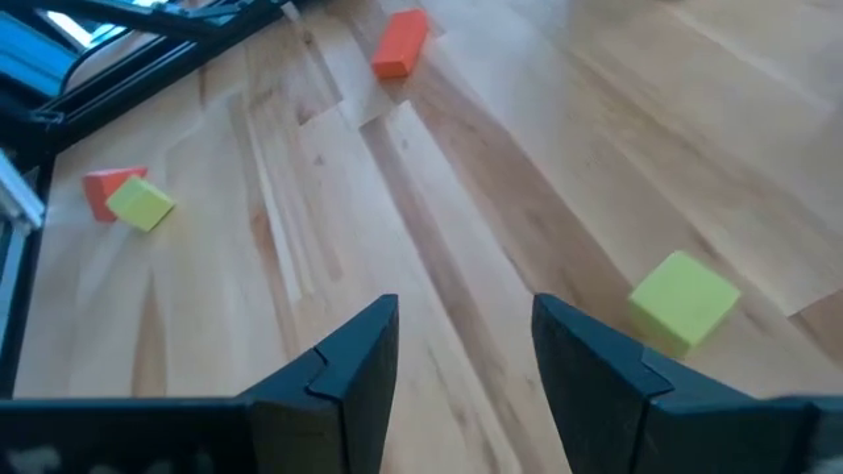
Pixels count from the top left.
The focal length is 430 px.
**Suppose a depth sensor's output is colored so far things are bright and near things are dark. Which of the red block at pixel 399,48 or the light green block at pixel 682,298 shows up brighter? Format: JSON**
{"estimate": "the red block"}

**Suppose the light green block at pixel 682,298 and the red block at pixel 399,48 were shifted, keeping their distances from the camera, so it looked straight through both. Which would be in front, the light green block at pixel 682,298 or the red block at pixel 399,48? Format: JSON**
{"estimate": "the light green block"}

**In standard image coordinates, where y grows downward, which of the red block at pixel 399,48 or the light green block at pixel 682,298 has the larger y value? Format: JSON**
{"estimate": "the light green block"}

